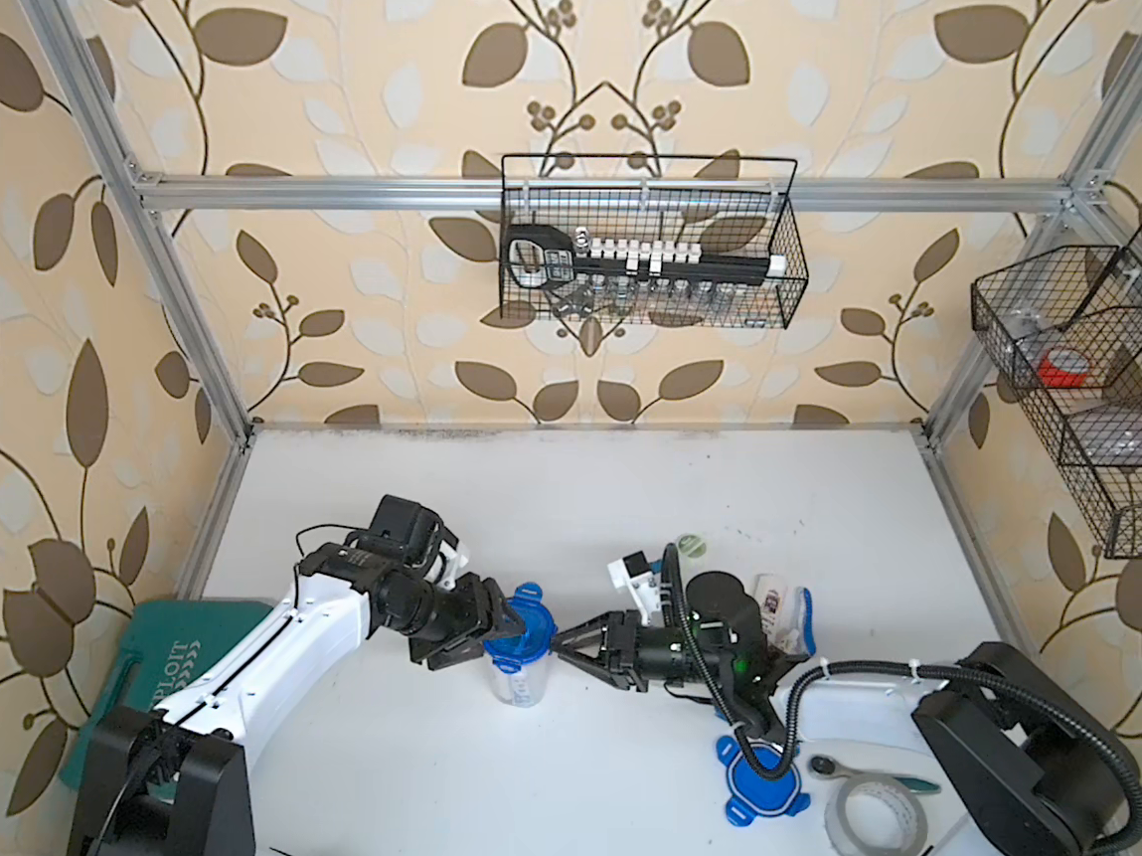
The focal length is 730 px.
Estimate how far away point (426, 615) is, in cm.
72.1
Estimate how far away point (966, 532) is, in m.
1.137
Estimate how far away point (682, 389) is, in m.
1.202
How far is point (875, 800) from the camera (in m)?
0.843
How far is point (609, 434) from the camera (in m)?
1.227
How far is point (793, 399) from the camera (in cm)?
120.2
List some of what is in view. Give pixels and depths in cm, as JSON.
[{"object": "left clear toiletry cup", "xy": [524, 688], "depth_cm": 87.1}, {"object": "clear tape roll", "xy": [876, 824], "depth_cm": 83.1}]
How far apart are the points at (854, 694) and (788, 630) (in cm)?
39.4
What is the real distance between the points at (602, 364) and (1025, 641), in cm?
72.8
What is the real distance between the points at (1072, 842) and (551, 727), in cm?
56.2
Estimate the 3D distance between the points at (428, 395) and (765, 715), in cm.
75.9
